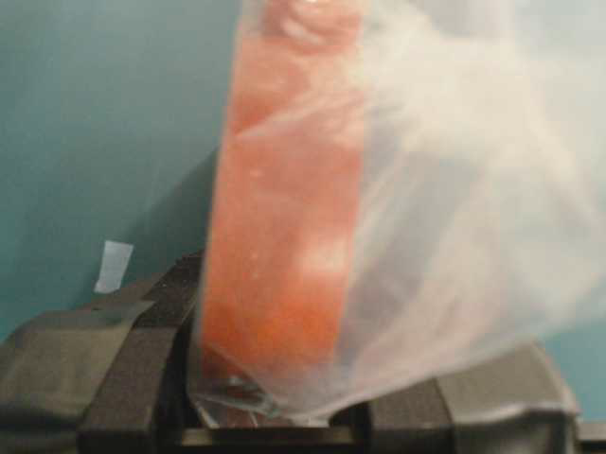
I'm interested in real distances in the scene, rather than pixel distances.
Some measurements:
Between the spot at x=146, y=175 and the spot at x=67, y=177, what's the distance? 2.3 centimetres
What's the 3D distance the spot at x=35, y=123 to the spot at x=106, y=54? 3.4 centimetres
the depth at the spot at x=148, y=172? 18.7 centimetres
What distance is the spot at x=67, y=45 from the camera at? 20.1 centimetres
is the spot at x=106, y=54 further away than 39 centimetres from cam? no
